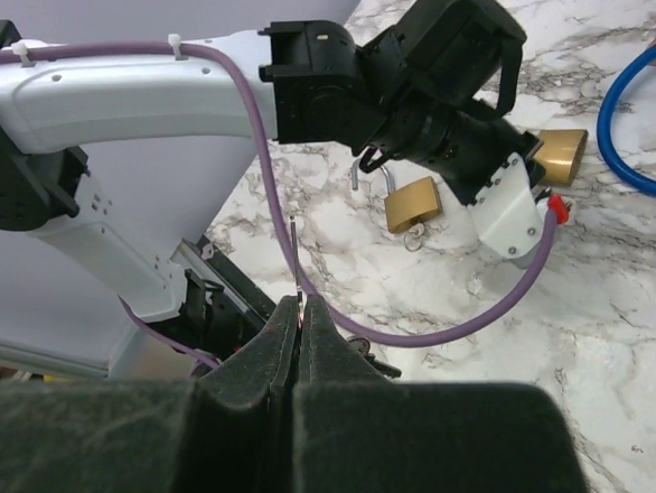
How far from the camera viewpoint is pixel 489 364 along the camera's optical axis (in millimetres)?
405

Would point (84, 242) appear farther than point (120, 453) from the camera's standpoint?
Yes

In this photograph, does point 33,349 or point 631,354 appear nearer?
point 631,354

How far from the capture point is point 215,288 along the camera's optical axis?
655 millimetres

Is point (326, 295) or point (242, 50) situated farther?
point (326, 295)

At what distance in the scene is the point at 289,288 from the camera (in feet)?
2.009

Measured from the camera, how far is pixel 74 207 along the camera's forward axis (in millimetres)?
353

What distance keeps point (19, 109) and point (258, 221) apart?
466 mm

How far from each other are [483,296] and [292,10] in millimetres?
650

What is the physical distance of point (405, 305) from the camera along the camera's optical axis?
0.487m

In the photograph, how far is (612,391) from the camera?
1.113ft

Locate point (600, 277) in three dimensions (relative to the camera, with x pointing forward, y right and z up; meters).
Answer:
(0.379, 0.235, -0.027)

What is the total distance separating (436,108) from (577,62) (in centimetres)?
26.8

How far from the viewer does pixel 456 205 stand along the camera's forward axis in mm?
501

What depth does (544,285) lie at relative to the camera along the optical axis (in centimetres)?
40.5

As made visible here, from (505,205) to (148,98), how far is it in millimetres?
261

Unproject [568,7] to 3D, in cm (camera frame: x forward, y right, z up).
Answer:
(52.0, 28.5, 28.4)
